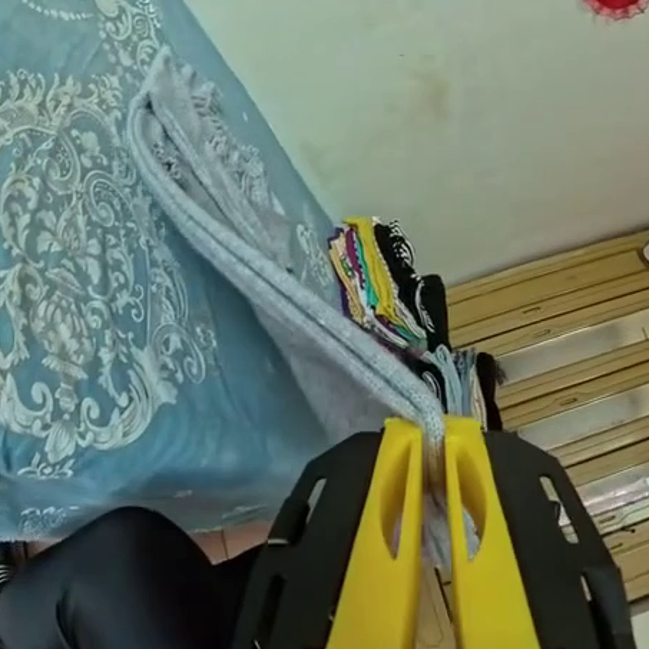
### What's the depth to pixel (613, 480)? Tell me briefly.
Maybe 125.6 cm.

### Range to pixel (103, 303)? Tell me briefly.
It's roughly 32.5 cm from the lens.

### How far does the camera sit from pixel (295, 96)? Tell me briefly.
About 97.7 cm from the camera.

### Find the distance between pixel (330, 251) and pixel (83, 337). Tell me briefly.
Just about 96.2 cm.

